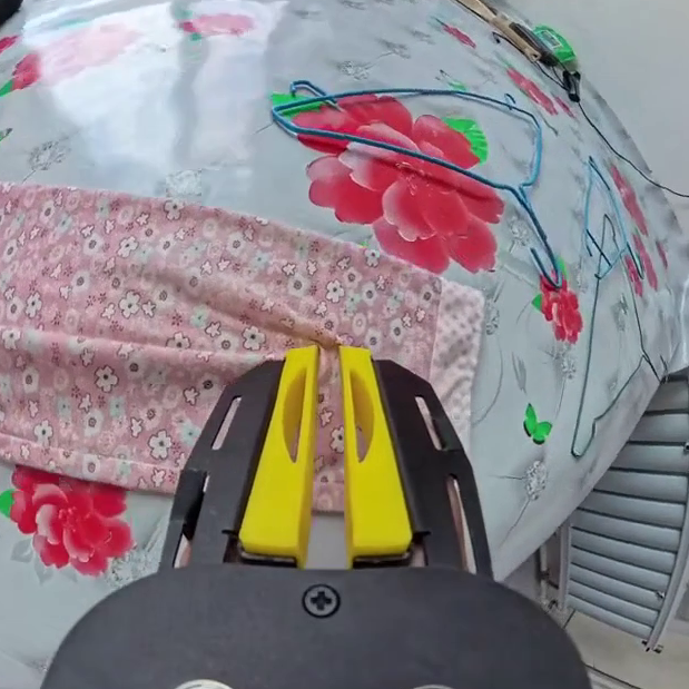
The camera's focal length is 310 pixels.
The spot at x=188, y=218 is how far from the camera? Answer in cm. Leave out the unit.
16.1
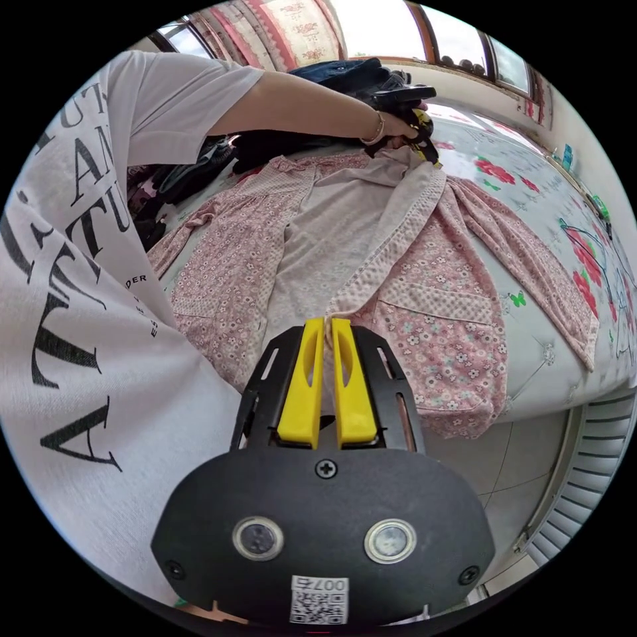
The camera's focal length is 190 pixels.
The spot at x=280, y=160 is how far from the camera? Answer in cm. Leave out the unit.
38.1
